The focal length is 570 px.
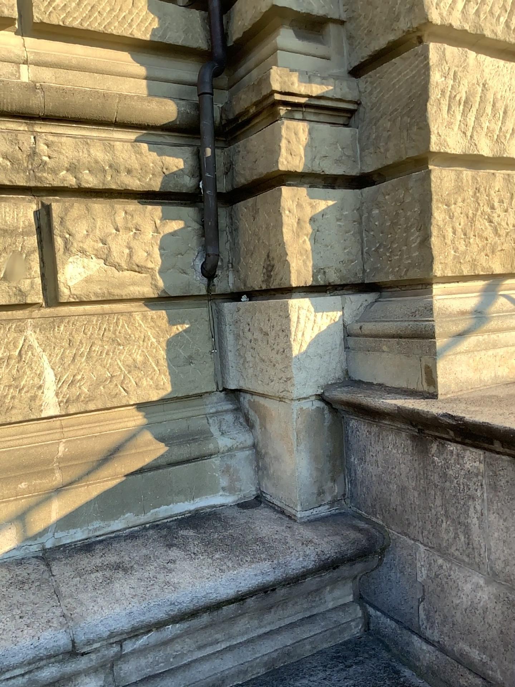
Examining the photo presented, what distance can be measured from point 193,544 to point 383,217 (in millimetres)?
1660

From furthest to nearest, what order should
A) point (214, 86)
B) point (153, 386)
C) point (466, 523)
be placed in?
point (214, 86) → point (153, 386) → point (466, 523)

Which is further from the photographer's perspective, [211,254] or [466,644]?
[211,254]

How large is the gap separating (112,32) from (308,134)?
42.3 inches

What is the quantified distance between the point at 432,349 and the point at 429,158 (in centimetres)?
79

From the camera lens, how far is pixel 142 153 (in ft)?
8.88

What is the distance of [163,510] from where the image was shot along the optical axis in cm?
269

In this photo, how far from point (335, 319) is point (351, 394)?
37 centimetres

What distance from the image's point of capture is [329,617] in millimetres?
2598

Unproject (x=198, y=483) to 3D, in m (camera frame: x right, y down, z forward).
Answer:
(-0.28, 0.72, 2.78)

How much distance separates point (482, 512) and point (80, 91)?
2414 mm

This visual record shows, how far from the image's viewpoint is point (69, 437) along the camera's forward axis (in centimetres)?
259

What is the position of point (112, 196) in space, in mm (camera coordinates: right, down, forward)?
(-666, -649, 2639)

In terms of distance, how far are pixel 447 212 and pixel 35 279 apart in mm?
1810

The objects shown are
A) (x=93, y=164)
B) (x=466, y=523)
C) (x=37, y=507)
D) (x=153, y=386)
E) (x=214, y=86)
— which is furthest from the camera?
(x=214, y=86)

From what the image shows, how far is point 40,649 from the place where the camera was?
1831 millimetres

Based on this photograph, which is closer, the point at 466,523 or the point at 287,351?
the point at 466,523

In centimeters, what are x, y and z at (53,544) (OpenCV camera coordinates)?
(-87, 89, 244)

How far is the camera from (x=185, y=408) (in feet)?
9.50

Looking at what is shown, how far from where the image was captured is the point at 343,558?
7.98 ft

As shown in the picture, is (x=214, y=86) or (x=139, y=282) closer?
(x=139, y=282)

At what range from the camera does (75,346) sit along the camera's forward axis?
2.58m

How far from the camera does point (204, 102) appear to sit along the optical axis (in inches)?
114
